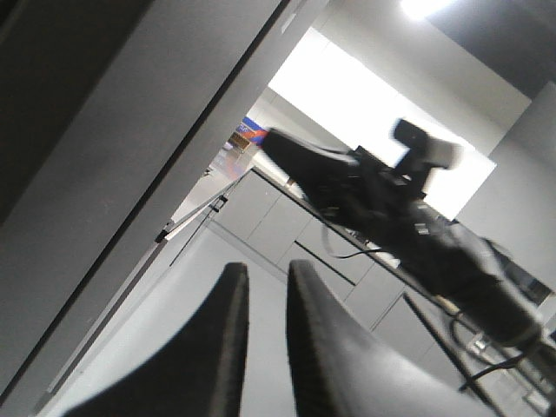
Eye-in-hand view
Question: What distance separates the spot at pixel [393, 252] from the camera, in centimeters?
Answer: 44.4 cm

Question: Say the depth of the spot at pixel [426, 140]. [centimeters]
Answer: 43.7 cm

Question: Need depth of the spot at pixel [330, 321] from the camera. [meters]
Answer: 0.086 m

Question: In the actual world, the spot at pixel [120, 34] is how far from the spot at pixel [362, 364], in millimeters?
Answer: 301 mm

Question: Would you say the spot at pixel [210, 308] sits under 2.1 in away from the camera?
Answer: no

